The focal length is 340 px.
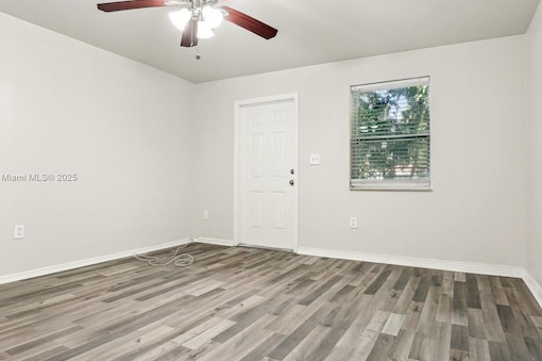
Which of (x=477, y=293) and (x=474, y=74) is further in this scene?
(x=474, y=74)

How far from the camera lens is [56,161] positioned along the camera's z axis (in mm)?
3462

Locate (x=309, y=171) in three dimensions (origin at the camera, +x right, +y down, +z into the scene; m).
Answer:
(0.49, -0.11, 4.26)

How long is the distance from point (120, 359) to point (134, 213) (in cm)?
266

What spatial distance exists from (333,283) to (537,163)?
6.58ft

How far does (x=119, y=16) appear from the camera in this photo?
3005 mm

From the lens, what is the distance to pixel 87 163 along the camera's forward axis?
3737 millimetres

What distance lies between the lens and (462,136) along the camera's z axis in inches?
136

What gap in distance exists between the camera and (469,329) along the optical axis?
2.08m

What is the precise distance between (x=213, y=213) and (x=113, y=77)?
2168 millimetres

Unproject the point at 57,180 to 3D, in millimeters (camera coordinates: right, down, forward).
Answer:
(-2116, -1, 3467)

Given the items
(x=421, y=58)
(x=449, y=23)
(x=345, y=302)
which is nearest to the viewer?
(x=345, y=302)

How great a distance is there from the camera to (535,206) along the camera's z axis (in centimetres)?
286

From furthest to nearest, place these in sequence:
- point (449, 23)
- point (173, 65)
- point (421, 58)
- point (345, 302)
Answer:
point (173, 65) → point (421, 58) → point (449, 23) → point (345, 302)

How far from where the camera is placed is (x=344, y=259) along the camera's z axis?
396 cm

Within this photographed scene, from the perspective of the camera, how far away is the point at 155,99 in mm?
4498

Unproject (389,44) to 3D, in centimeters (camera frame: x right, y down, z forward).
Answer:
(124, -142, 352)

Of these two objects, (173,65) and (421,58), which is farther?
(173,65)

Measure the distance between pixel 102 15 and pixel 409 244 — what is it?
12.1 feet

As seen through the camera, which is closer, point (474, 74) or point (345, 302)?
point (345, 302)

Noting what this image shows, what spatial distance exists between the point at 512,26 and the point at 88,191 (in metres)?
4.48

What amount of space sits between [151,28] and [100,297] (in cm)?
239

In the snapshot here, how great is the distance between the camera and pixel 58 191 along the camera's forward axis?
3.47 meters
